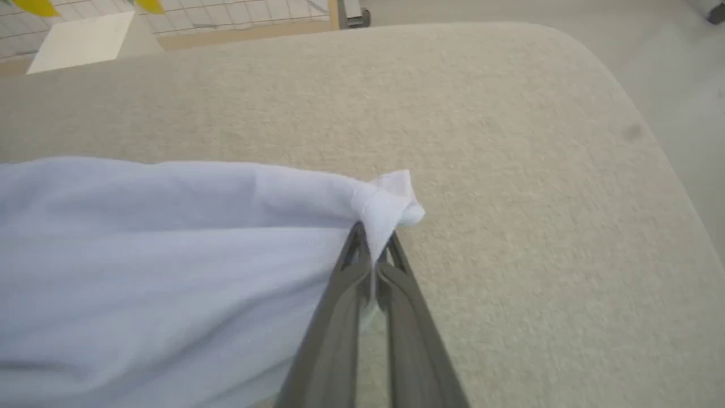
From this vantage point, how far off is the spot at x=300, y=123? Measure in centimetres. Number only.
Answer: 22.6
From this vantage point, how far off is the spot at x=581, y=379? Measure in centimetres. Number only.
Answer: 16.1
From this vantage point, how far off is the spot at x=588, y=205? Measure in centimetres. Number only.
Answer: 20.5
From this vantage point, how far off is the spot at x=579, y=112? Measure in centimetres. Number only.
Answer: 24.2
